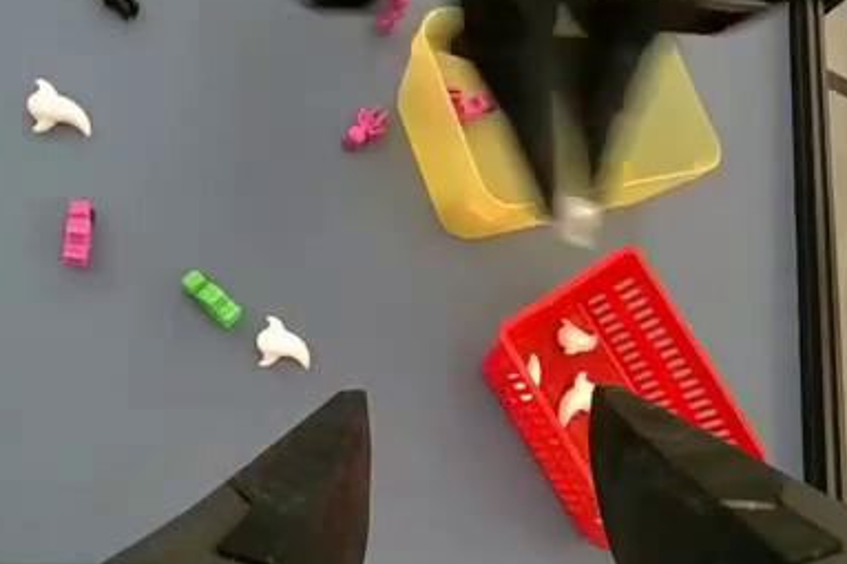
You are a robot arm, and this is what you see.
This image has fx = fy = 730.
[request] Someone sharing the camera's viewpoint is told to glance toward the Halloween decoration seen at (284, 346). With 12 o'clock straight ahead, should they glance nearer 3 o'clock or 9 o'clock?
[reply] 9 o'clock
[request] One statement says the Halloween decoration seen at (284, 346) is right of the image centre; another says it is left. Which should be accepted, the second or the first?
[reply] The second
